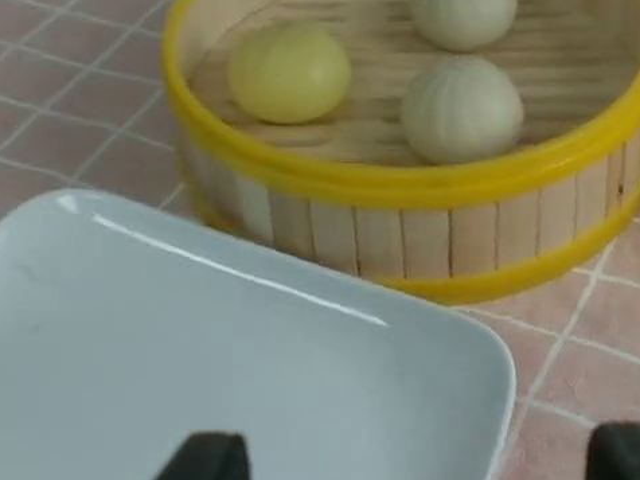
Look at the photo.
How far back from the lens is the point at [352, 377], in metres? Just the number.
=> 0.464
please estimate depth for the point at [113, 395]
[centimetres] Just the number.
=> 47.2
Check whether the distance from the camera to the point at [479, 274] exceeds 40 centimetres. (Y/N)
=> Y
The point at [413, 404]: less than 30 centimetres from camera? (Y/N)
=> N
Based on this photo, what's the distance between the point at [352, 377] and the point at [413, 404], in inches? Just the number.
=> 1.1
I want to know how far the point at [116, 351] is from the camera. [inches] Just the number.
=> 19.2
